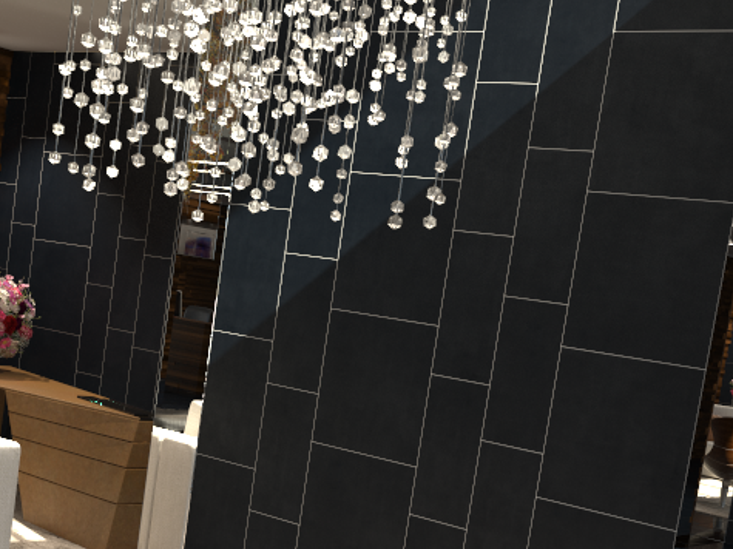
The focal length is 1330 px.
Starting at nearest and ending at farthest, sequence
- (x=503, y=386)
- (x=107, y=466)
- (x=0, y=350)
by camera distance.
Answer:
(x=503, y=386), (x=107, y=466), (x=0, y=350)

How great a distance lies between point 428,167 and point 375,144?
0.95 ft

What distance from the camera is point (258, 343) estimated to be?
18.9 ft

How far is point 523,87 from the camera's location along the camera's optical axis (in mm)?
5055

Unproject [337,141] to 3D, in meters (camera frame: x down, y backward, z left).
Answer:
(-0.53, -5.59, 0.12)

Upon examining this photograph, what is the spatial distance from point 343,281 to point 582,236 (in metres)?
1.11

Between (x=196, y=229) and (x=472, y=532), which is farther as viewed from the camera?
(x=196, y=229)

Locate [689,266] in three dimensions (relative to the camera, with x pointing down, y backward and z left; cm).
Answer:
(-2, -456, -109)

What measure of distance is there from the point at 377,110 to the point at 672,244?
3.65 ft

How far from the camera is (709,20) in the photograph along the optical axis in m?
4.62

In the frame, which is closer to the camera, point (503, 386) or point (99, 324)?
point (503, 386)

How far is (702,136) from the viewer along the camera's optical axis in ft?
15.0

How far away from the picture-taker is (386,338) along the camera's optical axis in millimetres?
5325

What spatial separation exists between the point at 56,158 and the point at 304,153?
64.4 inches

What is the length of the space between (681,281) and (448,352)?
0.98 meters

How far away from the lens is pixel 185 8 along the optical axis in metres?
4.42

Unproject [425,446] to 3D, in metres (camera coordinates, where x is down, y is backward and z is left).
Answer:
(0.67, -5.15, -0.23)

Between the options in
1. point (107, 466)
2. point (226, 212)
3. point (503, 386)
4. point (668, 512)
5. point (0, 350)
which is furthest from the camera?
point (0, 350)

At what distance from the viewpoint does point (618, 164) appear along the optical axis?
477cm

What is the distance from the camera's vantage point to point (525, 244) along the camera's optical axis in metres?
4.97

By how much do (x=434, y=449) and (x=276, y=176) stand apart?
1.42 metres

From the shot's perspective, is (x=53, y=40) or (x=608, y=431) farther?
(x=53, y=40)

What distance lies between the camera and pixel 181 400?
6017 millimetres
